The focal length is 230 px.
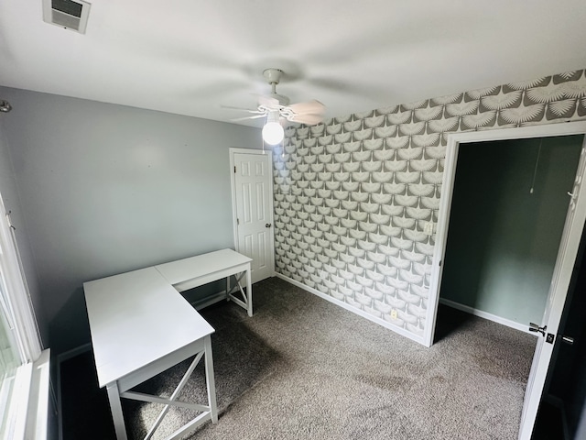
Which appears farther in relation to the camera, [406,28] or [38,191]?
[38,191]

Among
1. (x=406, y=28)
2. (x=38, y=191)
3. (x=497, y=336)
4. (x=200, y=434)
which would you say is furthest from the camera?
(x=497, y=336)

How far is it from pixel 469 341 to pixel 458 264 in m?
0.95

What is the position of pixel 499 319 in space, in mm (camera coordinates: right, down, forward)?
(2431, 1169, 2758)

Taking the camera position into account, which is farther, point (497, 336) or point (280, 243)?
point (280, 243)

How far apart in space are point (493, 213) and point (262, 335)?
117 inches

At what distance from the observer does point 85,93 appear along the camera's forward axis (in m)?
1.90

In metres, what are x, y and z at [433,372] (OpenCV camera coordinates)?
(1.24, 1.34, 2.06)

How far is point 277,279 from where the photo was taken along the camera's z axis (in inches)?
152

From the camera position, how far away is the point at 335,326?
8.84 feet

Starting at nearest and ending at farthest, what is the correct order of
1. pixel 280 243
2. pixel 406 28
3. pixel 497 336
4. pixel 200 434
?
pixel 406 28
pixel 200 434
pixel 497 336
pixel 280 243

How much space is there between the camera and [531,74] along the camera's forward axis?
1562 millimetres

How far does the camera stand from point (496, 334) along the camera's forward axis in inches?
101

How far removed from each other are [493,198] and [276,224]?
2.81 meters

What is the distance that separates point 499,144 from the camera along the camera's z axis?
260 centimetres

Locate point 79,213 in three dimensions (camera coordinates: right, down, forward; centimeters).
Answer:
(-192, -6, 211)

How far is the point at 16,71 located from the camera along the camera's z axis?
1500 mm

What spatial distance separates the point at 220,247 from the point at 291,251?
1.07m

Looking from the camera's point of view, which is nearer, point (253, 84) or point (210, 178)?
point (253, 84)

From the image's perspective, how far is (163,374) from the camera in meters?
2.05

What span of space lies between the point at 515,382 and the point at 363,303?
1391 mm

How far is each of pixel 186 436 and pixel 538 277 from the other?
356cm

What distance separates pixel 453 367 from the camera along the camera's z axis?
2113mm
